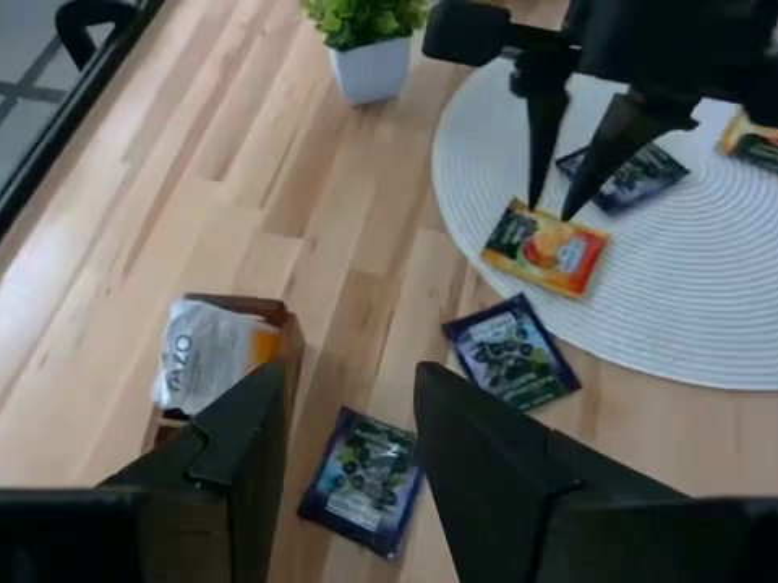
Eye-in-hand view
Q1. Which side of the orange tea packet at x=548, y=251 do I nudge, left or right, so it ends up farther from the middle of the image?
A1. Left.

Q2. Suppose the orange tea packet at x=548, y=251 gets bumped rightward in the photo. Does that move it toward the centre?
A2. No.

